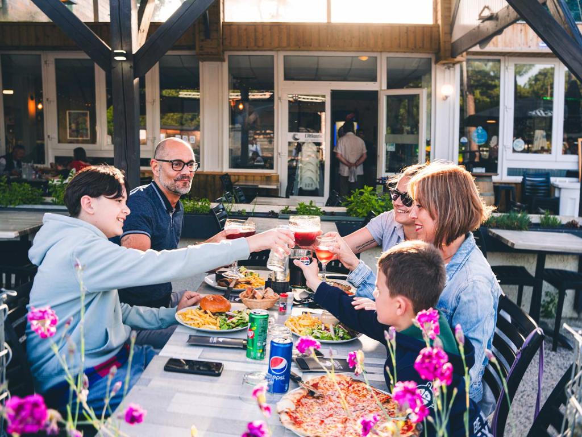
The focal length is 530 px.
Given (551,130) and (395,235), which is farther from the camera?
(551,130)

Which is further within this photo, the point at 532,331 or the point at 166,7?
the point at 166,7

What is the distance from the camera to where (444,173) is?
204 centimetres

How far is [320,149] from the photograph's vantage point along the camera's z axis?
30.9ft

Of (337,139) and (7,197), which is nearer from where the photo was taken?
(7,197)

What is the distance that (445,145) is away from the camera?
9.05 metres

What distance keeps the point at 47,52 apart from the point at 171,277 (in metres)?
9.12

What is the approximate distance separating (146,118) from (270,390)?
8.69 metres

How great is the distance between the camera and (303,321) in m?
2.12

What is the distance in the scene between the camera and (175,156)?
304 cm

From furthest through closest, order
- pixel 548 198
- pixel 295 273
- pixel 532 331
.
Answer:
1. pixel 548 198
2. pixel 295 273
3. pixel 532 331

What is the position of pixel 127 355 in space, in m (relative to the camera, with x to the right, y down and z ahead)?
(-0.66, 0.55, 2.12)

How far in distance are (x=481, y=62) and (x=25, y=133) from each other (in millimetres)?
8378

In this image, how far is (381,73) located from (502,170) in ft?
9.02

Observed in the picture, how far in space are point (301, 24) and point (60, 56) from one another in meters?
4.38

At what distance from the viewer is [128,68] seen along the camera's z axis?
436 cm

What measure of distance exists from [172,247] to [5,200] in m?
3.35

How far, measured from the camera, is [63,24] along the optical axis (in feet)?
14.0

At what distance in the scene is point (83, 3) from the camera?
914 cm

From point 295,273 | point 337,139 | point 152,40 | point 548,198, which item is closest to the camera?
point 295,273

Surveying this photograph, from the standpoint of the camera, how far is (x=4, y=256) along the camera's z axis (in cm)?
380

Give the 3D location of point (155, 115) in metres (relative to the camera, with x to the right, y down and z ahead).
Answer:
(-2.43, -1.84, 9.48)

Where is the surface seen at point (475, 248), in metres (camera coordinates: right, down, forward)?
(0.70, 0.12, 2.01)
